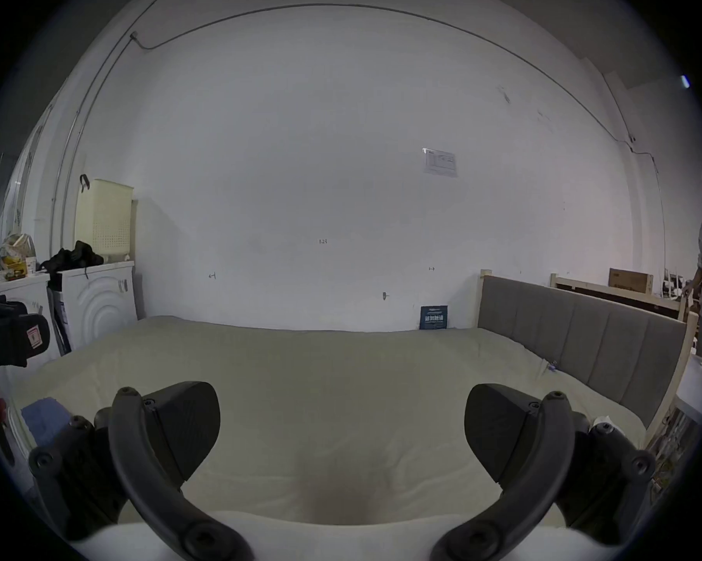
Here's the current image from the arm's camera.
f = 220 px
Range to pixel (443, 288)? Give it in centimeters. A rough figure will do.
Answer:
123 cm
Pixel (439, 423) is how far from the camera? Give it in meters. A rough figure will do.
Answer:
0.45 m
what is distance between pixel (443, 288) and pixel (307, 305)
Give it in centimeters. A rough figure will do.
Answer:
79 cm
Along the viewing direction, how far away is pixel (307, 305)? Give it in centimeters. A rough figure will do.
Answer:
118 cm
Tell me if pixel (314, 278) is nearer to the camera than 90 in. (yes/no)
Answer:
yes
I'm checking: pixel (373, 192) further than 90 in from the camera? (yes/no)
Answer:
no
